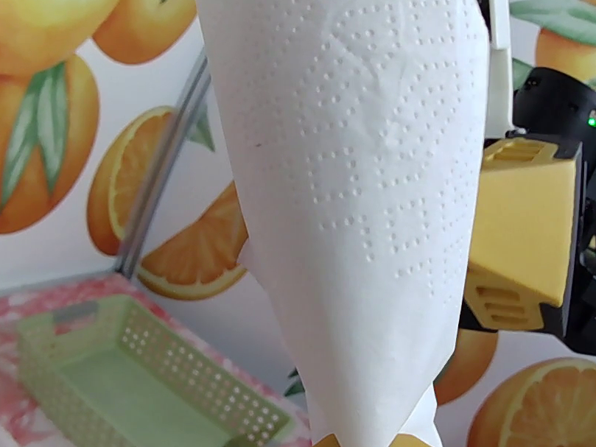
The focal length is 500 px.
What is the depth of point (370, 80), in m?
0.062
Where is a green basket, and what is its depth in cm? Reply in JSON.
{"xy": [163, 417], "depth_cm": 54.0}
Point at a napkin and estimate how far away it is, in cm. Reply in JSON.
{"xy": [346, 40], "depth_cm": 6.1}
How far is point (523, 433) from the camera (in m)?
0.711
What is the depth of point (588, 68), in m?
0.675
